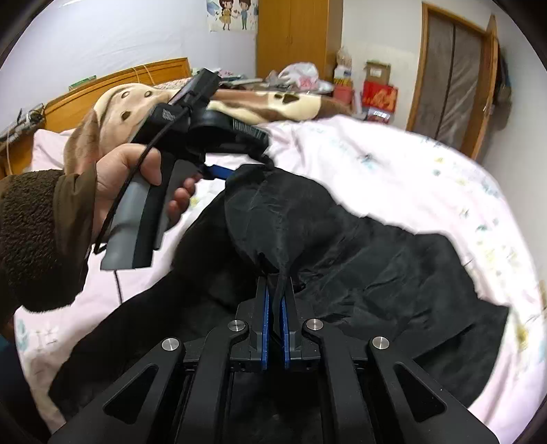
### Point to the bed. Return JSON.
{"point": [395, 164]}

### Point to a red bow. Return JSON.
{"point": null}

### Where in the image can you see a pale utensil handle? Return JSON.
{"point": null}

